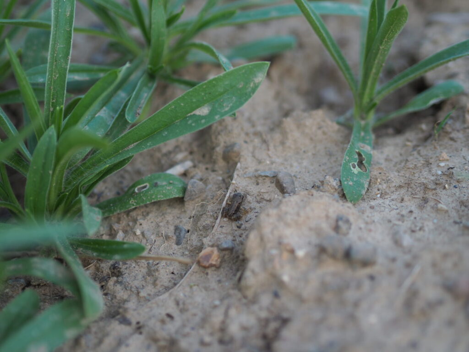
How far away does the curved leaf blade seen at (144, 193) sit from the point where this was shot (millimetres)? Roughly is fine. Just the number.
189

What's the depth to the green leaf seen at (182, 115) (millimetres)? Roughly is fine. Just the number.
181

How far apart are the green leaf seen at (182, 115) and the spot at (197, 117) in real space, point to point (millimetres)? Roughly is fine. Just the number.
4

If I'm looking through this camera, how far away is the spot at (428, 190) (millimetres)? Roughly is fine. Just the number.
181

